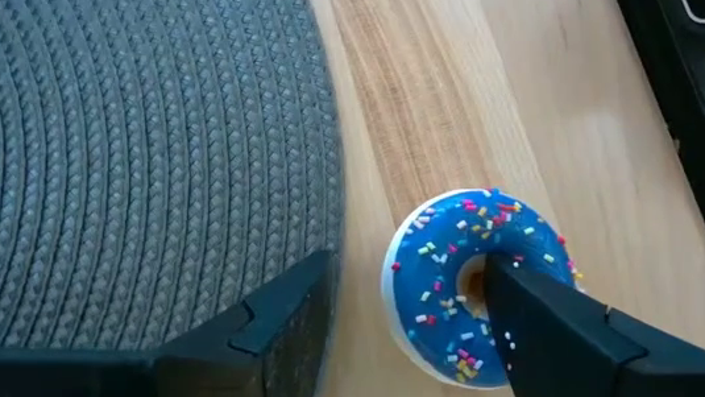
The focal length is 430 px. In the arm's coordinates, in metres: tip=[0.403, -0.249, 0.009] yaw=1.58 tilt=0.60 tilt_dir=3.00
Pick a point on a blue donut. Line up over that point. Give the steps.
Blue donut: pixel (476, 280)
Spot straight below the gripper: (400, 272)
Offset right in the image ≈ 0.016 m
Offset up in the image ≈ -0.002 m
Image right, in the arm's axes = (cos(yaw), sin(yaw)) = (cos(1.58), sin(1.58)) = (-0.009, 1.000)
Image up, in the arm's axes = (-sin(yaw), cos(yaw)) = (-1.000, -0.009)
Move = offset right × image right + offset up × image up = 0.016 × (-0.009, 1.000) + (-0.002) × (-1.000, -0.009) = (0.002, 0.016) m
Target = tip + move = (0.403, -0.249) + (0.002, 0.016) = (0.405, -0.233) m
Length of the move = √(0.002² + 0.016²) = 0.016 m
Already lined up (within 0.02 m)? 0.016 < 0.02, so yes
